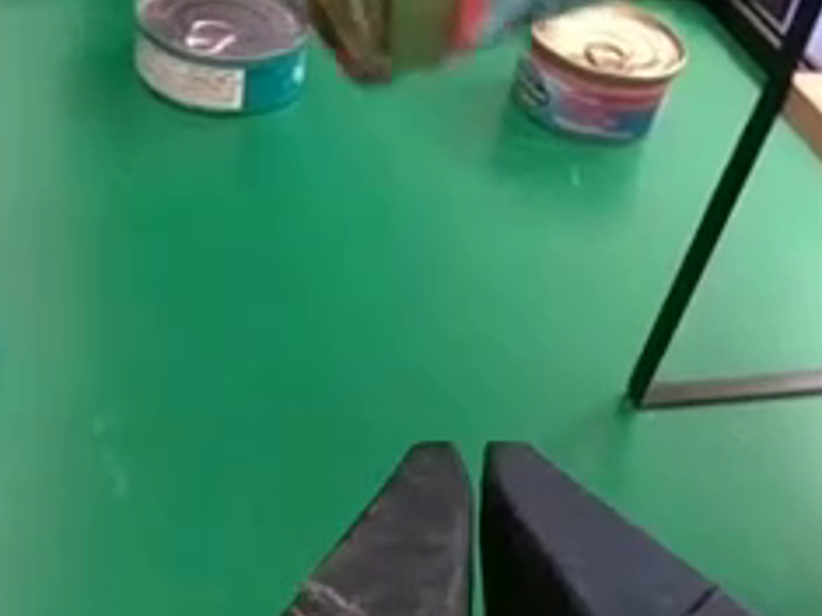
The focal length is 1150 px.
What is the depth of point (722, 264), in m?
0.531
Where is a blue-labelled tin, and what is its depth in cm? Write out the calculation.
Position in the image: (218, 19)
Edge pixels: (138, 36), (302, 49)
Span in the image = √((302 - 138)² + (49 - 36)²) = 165 px
Physical span ≈ 7.8 cm
Distance = focal length × physical span / span in the image = 1150 × 7.8 / 165 = 54.4 cm
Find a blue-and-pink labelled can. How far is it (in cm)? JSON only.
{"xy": [606, 57], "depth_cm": 57.6}
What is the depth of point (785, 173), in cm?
60.6
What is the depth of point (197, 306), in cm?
44.7
